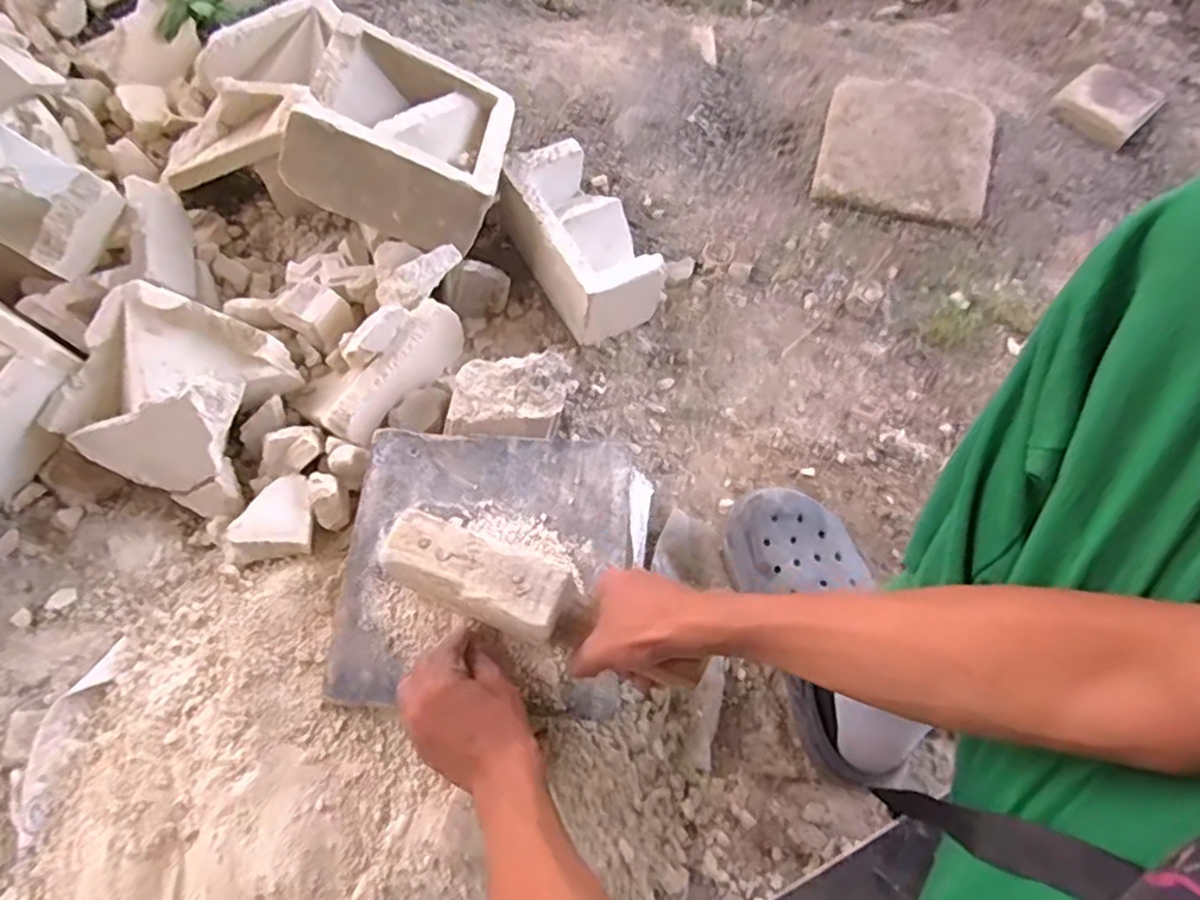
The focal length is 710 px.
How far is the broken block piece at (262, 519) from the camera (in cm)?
65.4
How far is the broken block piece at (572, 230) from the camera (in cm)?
80.8
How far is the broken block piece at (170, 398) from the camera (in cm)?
66.8
